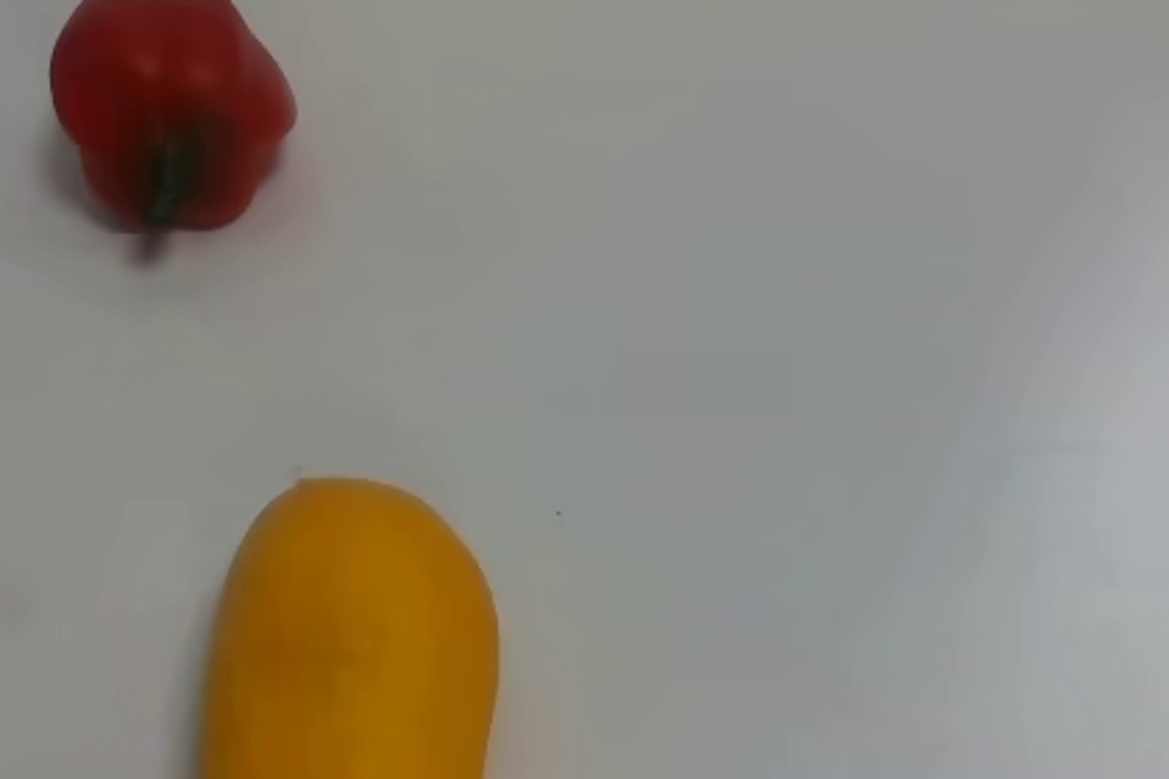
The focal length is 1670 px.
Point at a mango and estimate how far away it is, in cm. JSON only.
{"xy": [354, 644], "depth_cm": 37.4}
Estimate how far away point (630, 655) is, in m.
0.44
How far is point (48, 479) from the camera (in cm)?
46.6
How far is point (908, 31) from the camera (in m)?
0.61
